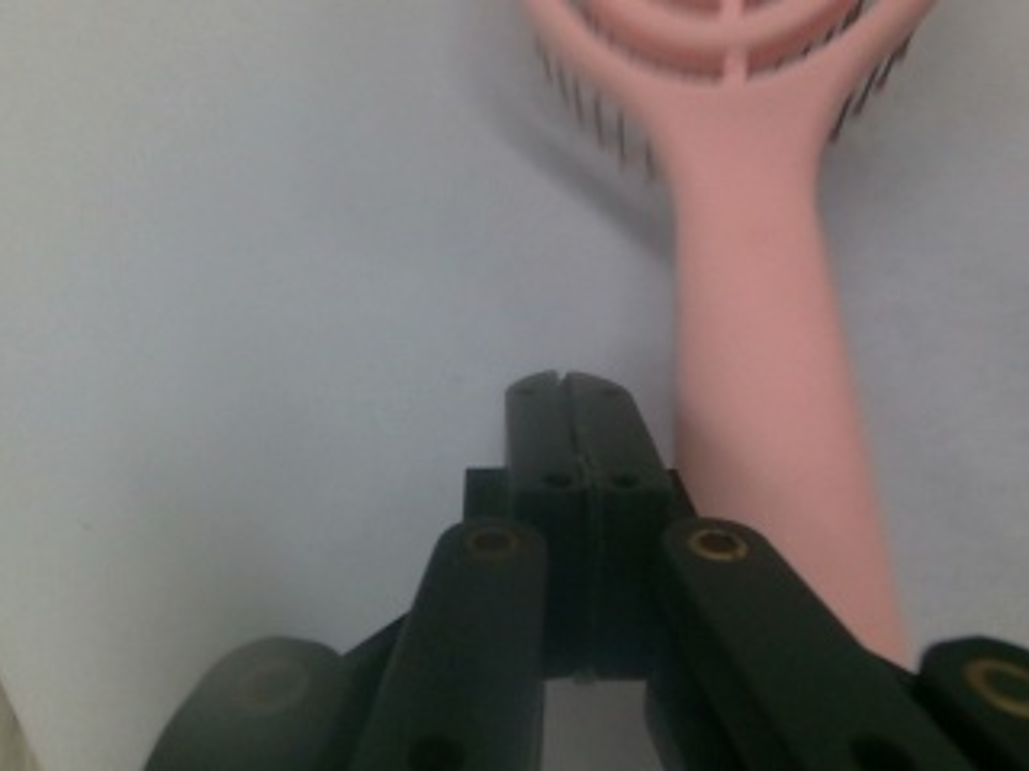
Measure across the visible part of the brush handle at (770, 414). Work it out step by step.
Real span ≈ 2.1 cm
Edges: (680, 432), (854, 399)
Span in the image = sqrt((854 - 680)^2 + (432 - 399)^2) = 177 px
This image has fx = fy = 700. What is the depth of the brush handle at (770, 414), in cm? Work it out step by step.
Distance = focal length * real span / span in the image = 700 * 2.1 / 177 = 8.3 cm
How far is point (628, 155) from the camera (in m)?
0.127
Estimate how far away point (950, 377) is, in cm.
11.0
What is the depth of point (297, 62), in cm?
15.2
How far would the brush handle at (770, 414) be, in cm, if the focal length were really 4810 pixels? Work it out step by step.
Distance = focal length * real span / span in the image = 4810 * 2.1 / 177 = 57.1 cm
